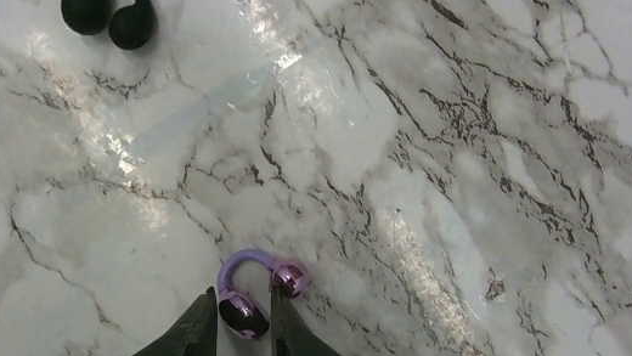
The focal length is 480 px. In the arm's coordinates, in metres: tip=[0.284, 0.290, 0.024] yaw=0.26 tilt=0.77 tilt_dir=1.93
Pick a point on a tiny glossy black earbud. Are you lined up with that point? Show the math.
Tiny glossy black earbud: at (86, 10)
Where the gripper would land, going straight down: (244, 303)
Error right in the picture: about -0.045 m
Error up in the picture: about 0.090 m
Picture right, in the arm's axes = (cos(yaw), sin(yaw)) = (cos(0.26), sin(0.26)) = (0.966, 0.257)
Picture up, in the arm's axes = (-sin(yaw), cos(yaw)) = (-0.257, 0.966)
Move = error right * picture right + error up * picture up = -0.045 * (0.966, 0.257) + 0.090 * (-0.257, 0.966) = (-0.067, 0.075) m
New position = tip + move = (0.284, 0.290) + (-0.067, 0.075) = (0.217, 0.365) m
Distance to move = sqrt((-0.067)^2 + 0.075^2) = 0.101 m
Lined up (within 0.02 m)? 0.101 >= 0.02, so no
